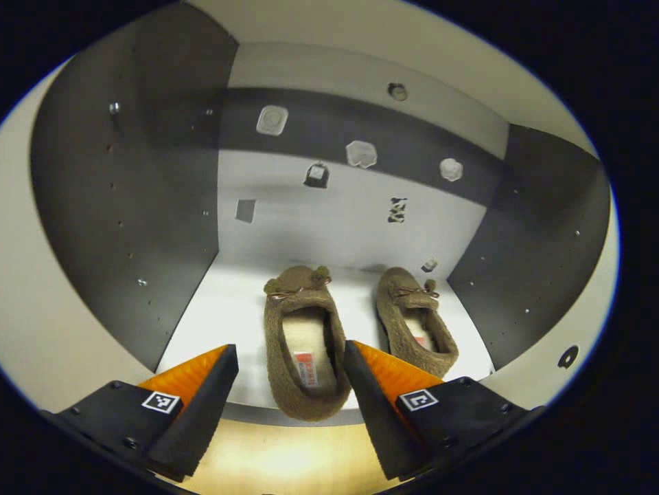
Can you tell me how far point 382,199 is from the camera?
1.215 ft

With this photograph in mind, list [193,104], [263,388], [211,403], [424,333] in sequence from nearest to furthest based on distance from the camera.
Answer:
[211,403] < [193,104] < [263,388] < [424,333]

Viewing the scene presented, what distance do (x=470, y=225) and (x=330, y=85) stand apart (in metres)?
0.411

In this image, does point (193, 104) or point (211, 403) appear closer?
point (211, 403)

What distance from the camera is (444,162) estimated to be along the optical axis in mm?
329

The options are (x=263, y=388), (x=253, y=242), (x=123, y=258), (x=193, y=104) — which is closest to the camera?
(x=123, y=258)

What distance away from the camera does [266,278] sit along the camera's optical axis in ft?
1.238

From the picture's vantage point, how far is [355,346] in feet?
0.459

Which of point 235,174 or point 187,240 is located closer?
point 187,240

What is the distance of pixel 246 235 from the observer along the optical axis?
15.37 inches

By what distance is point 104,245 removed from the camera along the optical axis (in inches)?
3.61

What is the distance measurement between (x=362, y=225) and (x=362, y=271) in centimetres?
11.6

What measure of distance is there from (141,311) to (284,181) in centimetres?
29.3

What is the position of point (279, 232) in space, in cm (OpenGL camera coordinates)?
(-9.1, 3.3, -39.6)

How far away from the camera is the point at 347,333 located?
12.33 inches

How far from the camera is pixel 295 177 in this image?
0.333 meters

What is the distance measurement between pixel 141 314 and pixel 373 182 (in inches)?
15.03

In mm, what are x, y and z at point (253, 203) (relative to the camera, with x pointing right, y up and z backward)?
(-128, 86, -353)

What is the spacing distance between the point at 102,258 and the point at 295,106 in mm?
319

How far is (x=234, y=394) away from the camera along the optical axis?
0.595 feet

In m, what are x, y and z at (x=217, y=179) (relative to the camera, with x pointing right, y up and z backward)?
(-0.178, 0.129, -0.308)

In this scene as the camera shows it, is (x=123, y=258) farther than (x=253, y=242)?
No

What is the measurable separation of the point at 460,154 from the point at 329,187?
0.858ft
